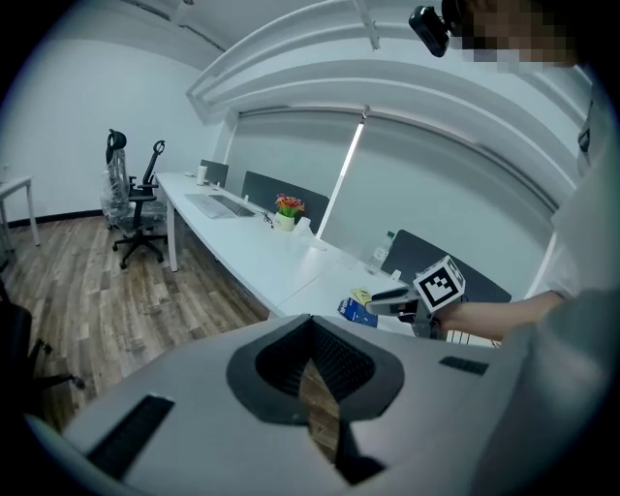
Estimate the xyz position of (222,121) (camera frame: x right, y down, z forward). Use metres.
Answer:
(-1.191, -1.694, 1.465)

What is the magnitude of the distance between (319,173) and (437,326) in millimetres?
1209

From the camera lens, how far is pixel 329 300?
0.398m

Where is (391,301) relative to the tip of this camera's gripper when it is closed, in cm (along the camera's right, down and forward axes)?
(15.6, 5.9, 15.0)

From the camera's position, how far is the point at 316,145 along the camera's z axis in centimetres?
111.2

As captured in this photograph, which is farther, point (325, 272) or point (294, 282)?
point (325, 272)

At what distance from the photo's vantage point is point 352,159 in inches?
39.02

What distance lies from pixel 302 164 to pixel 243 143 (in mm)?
1044

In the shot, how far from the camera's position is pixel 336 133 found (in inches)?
39.77

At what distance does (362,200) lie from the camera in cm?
100.3

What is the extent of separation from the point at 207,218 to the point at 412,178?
4.013 feet

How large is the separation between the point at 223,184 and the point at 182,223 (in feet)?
4.223

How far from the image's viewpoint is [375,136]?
875mm

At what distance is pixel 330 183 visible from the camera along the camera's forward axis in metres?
1.106

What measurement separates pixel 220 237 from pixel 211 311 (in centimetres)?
79.8

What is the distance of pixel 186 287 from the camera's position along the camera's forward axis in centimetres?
100.5

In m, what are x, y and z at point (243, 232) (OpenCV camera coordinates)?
(-0.291, -0.059, 0.613)

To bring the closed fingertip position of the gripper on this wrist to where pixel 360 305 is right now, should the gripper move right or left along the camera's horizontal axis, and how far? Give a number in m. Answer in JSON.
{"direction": "right", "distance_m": 0.143}

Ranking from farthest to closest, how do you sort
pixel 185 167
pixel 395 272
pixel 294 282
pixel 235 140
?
pixel 185 167 > pixel 235 140 > pixel 395 272 > pixel 294 282

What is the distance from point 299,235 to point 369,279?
1.362 ft

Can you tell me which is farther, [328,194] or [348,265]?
[328,194]

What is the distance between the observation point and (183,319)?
768 millimetres

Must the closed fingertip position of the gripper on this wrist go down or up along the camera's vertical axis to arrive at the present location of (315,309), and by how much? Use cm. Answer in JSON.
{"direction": "down", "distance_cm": 10.7}

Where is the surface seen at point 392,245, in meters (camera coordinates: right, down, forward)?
(0.417, 0.001, 0.678)

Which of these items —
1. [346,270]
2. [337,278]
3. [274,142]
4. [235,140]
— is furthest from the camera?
[235,140]

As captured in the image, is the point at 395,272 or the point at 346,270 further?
the point at 395,272

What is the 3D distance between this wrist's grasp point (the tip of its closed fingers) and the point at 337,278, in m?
0.435
